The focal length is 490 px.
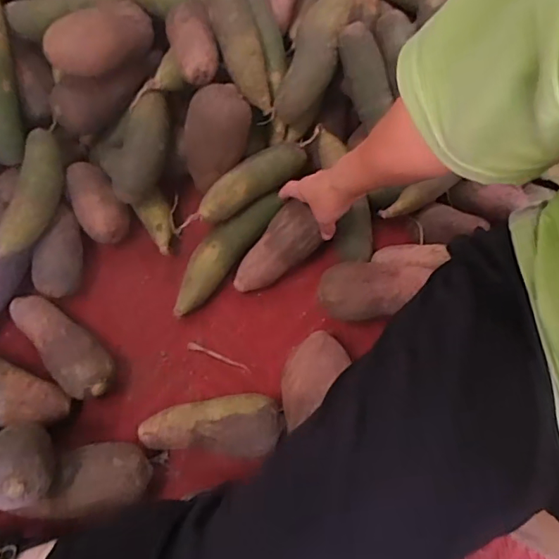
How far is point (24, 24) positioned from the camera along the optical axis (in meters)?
0.70

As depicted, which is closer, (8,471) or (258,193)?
(8,471)

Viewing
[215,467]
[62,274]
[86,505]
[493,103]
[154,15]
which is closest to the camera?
[493,103]

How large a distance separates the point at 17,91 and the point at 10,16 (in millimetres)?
97

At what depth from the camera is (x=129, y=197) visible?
689mm

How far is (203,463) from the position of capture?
0.60m

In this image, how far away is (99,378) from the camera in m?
0.61

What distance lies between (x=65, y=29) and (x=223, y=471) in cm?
61.0

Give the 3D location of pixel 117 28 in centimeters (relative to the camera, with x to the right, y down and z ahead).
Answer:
(-22.2, -34.2, 68.7)

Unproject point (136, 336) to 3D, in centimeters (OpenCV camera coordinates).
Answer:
(-20.4, 8.2, 69.9)

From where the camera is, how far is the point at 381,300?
62.6cm

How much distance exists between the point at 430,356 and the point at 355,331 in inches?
14.58

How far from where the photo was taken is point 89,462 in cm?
55.7

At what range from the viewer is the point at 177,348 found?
0.69 m

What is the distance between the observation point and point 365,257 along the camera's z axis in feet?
2.26

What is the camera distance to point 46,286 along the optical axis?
2.204ft

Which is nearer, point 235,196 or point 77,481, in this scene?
point 77,481

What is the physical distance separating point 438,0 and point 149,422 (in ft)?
2.29

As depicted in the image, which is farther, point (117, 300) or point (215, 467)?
point (117, 300)

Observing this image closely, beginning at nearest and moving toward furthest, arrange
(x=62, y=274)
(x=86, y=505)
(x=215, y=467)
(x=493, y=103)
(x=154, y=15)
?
(x=493, y=103), (x=86, y=505), (x=215, y=467), (x=62, y=274), (x=154, y=15)

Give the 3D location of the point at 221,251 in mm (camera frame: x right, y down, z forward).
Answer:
(-81, -38, 691)

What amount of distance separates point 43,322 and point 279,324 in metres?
0.32

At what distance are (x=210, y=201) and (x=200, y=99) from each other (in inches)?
5.40
